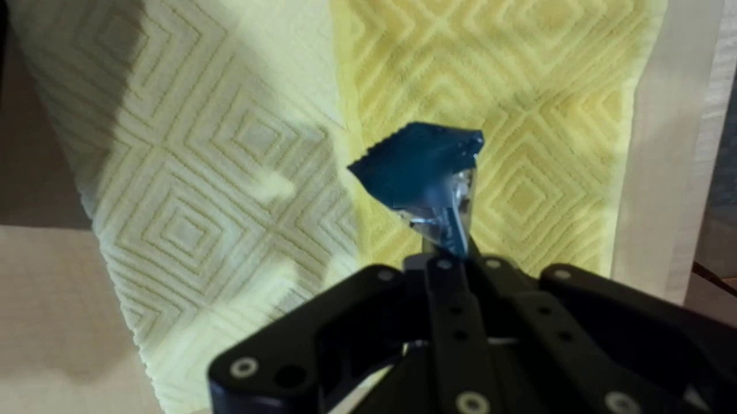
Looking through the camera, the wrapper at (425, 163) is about 5 in away.
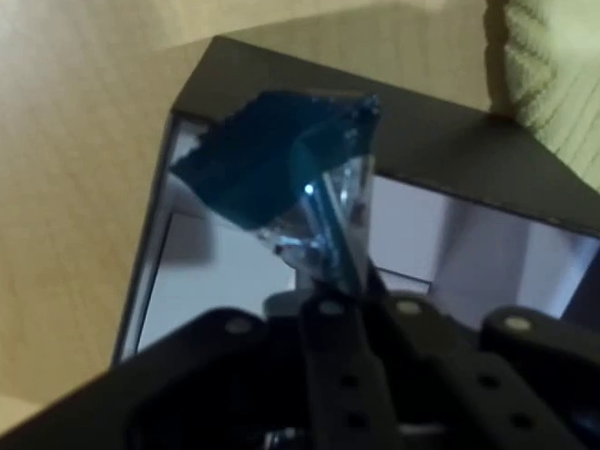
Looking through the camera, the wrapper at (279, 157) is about 5 in away.
